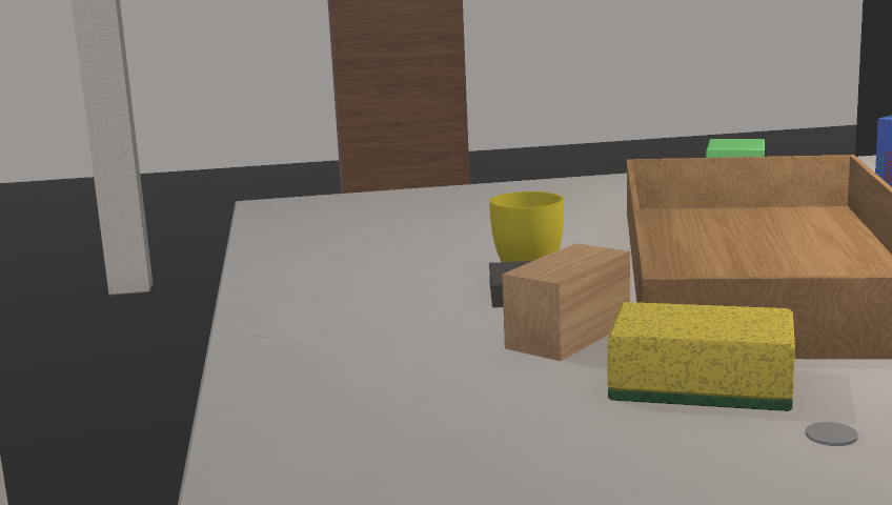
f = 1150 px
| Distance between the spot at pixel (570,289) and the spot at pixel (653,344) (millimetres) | 89 millimeters |
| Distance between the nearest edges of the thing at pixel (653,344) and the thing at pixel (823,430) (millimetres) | 21 millimeters |
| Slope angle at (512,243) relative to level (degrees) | 81 degrees |
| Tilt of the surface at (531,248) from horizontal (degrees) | 78 degrees |
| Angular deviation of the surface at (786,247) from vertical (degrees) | 90 degrees |
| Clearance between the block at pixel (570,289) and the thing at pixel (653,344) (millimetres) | 31 millimeters |
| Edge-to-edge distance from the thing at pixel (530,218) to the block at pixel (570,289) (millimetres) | 88 millimeters |
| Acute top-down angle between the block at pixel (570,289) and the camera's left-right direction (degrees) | 51 degrees |
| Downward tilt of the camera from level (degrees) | 15 degrees |
